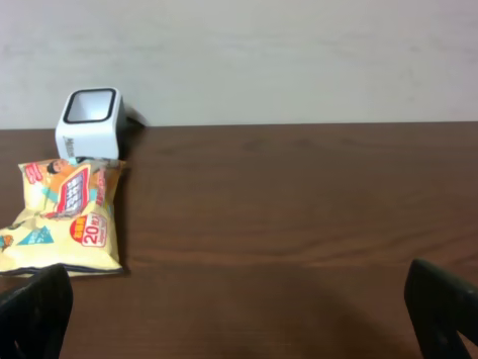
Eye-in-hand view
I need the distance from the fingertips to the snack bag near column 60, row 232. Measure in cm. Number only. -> 26.0
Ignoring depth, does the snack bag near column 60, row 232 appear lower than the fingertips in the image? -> no
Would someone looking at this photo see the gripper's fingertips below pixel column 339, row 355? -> no
